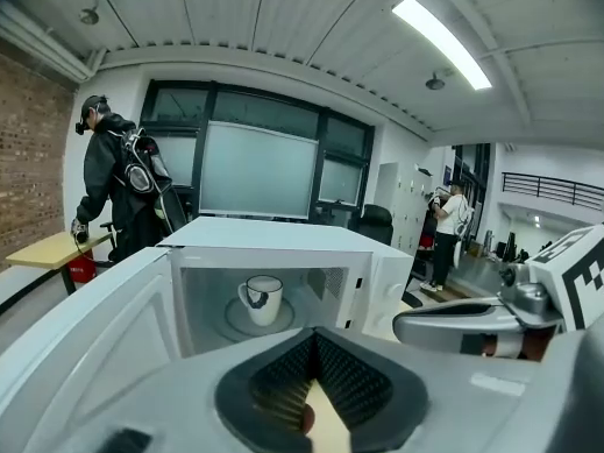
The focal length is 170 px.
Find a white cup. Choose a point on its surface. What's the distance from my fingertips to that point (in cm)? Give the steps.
Where the fingertips would meet: at (318, 326), depth: about 11.0 cm
White cup: at (261, 294), depth: about 32.8 cm
Ahead = object depth - fingertip depth = 32.8 - 11.0 = 21.8 cm
Right of the fingertips: about -9.6 cm
Down from the fingertips: about 4.1 cm
Distance = sqrt(ahead^2 + right^2 + down^2) = sqrt(21.8^2 + (-9.6)^2 + 4.1^2) = 24.2 cm
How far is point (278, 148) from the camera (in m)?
2.300
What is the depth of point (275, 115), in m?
2.174
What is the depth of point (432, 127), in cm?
249.9
